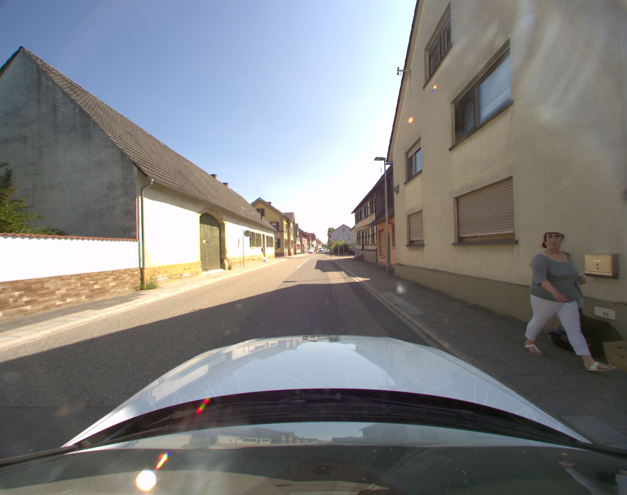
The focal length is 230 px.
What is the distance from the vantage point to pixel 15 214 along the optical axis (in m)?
6.98

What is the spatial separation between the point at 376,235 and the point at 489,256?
15.4 metres

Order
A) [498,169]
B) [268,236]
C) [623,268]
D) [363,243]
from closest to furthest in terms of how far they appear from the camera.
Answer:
1. [623,268]
2. [498,169]
3. [363,243]
4. [268,236]

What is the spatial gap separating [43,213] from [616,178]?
15960 mm

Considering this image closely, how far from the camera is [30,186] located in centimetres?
938

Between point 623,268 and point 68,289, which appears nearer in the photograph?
point 623,268

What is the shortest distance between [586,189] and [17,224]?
12.9 m

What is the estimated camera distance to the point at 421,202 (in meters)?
8.54

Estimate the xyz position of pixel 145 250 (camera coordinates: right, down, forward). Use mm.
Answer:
(-6847, 167, 9294)

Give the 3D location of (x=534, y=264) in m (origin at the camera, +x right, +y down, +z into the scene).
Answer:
(2.80, 0.24, 3.03)

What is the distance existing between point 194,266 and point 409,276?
36.2ft

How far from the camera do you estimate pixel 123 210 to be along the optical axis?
29.5 feet

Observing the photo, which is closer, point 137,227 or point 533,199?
point 533,199

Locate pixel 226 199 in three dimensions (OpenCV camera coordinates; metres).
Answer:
(-8.15, -4.16, 20.96)

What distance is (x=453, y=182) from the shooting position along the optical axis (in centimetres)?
649

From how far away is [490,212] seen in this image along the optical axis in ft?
17.3

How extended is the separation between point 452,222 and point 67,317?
32.9ft

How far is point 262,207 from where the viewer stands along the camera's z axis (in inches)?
1839

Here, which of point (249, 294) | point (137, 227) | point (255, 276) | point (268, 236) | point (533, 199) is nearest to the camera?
point (533, 199)

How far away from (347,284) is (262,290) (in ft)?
11.4

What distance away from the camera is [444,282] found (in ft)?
23.0

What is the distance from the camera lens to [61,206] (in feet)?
30.3

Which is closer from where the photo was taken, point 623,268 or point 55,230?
point 623,268
